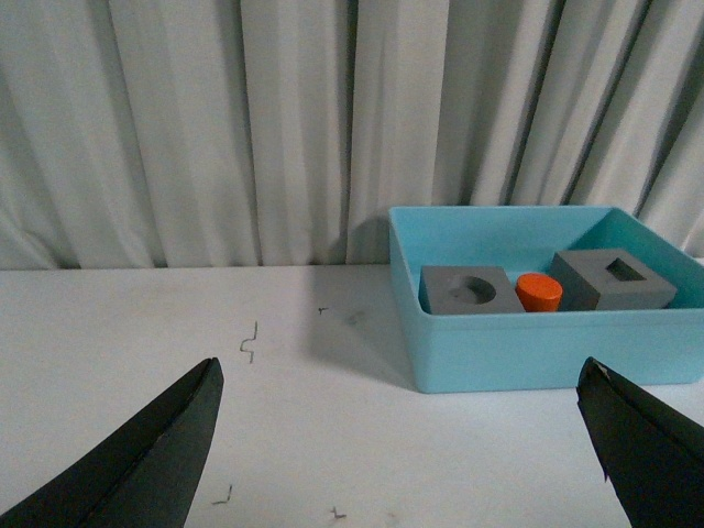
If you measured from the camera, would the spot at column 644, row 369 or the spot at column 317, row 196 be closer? The nearer one is the spot at column 644, row 369.
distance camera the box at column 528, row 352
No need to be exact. About 401 millimeters.
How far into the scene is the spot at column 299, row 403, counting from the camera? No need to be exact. Maybe 425 millimeters.
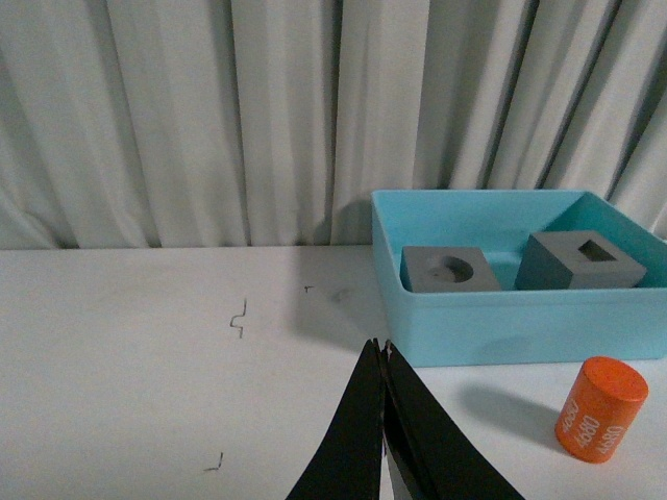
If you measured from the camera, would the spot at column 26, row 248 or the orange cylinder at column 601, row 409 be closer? The nearer one is the orange cylinder at column 601, row 409.
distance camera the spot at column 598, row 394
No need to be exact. About 310 millimeters.
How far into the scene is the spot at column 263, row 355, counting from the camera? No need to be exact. Maybe 449 millimeters.
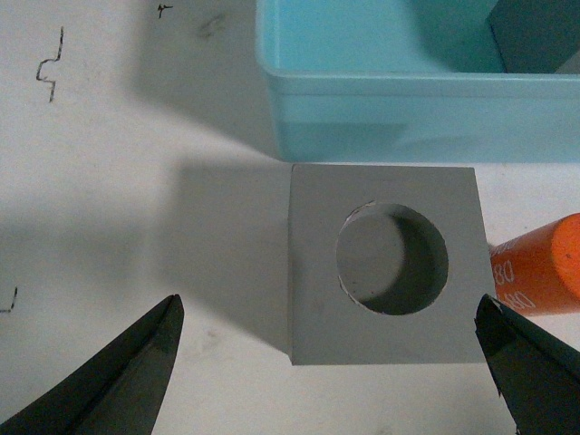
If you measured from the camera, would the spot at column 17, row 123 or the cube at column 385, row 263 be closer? The nearer one is the cube at column 385, row 263.
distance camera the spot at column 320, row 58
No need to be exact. About 293 millimeters.
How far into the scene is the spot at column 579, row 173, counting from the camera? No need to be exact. Maybe 267 millimeters.
